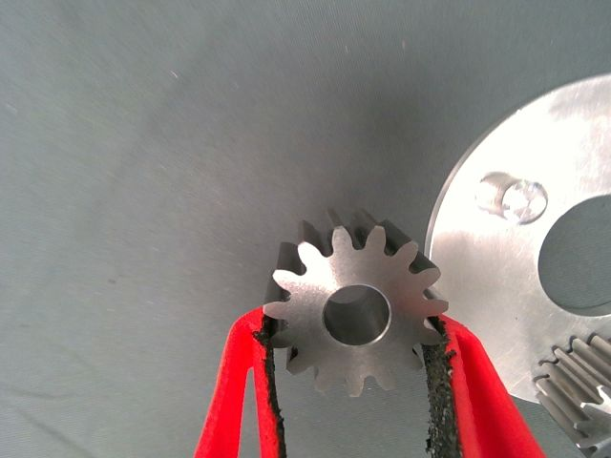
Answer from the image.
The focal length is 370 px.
Prompt: Depth estimate for the bare pin @ (512,197), please.
A. 17.9 cm
B. 11.6 cm
C. 7.5 cm
Response: B

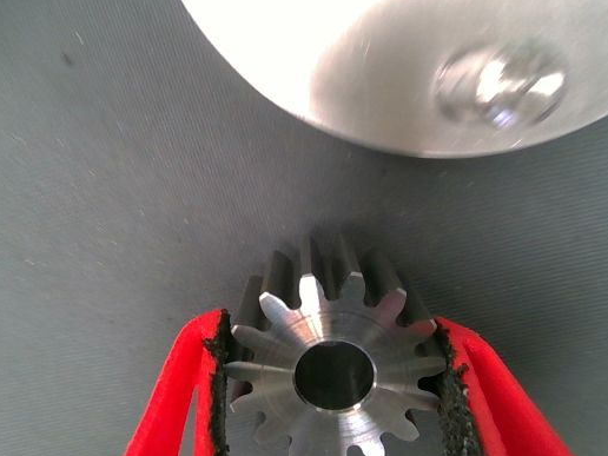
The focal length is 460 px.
Prompt: Depth estimate for the small shiny silver spur gear @ (335,369), please.
A. 8.7 cm
B. 13.8 cm
C. 5.4 cm
D. 22.0 cm
Response: A

